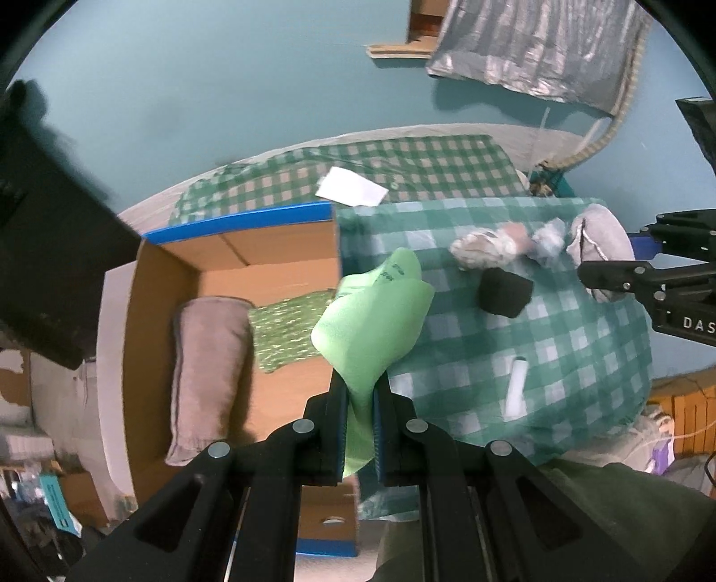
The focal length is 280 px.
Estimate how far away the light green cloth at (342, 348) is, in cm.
12.1
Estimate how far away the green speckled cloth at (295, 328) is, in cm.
32.1
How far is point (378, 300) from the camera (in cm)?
11.9
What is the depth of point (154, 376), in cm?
24.1
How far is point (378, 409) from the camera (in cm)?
8.9
